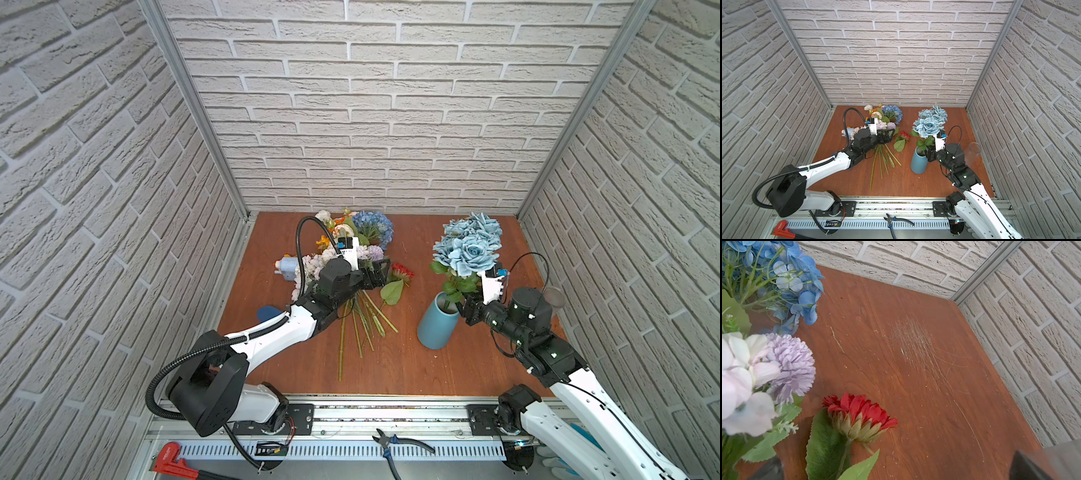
Q: Relative to the hand, does the red daisy at (859, 414) fall on the left or right?
A: left
